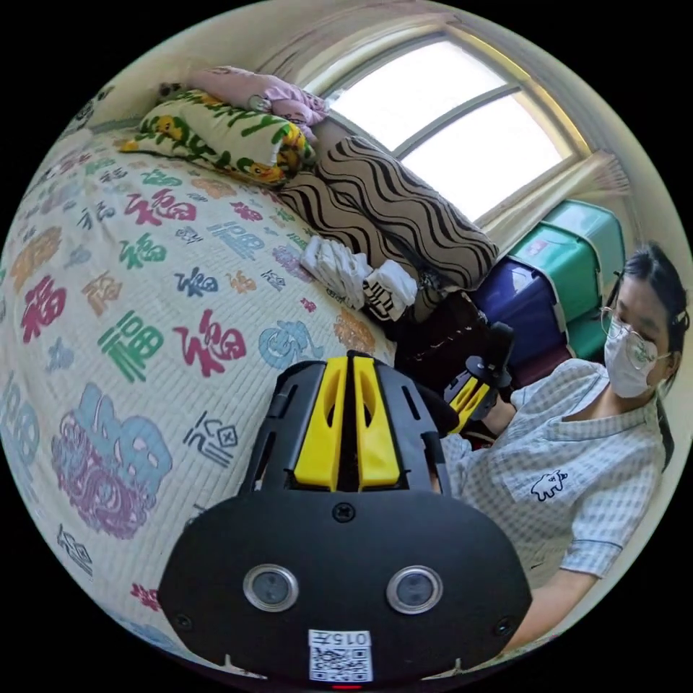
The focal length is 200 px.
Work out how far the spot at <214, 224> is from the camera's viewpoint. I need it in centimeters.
Its depth is about 38.4 centimeters.
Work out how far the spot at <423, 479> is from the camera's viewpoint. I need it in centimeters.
Its depth is about 5.8 centimeters.
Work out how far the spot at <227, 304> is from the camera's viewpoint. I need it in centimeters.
Its depth is about 32.3 centimeters.
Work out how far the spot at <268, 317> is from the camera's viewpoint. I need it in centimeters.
Its depth is about 38.3 centimeters.
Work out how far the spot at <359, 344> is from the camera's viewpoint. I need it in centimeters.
Its depth is about 57.7 centimeters.
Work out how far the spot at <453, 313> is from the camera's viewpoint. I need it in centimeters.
Its depth is about 81.1 centimeters.
